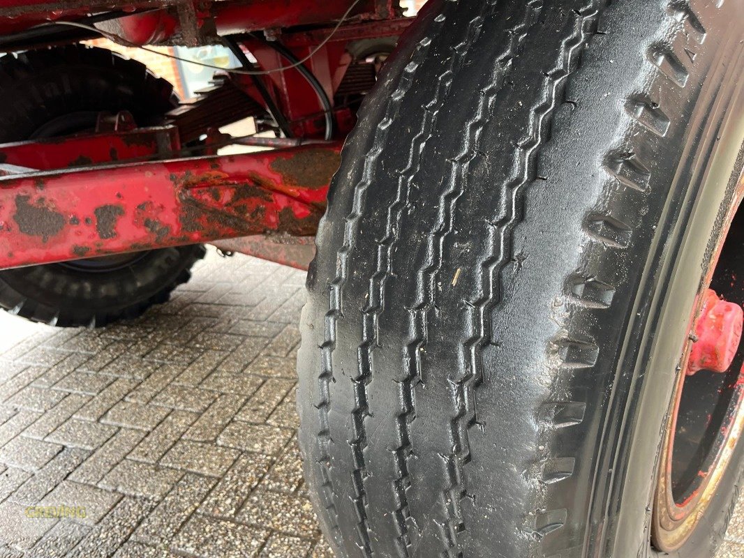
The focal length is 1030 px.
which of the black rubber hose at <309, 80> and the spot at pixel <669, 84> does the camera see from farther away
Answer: the black rubber hose at <309, 80>
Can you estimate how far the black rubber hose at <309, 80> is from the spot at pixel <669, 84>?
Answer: 128 centimeters
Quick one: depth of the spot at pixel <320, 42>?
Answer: 271 centimeters
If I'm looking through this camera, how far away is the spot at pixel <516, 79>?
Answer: 154 centimeters
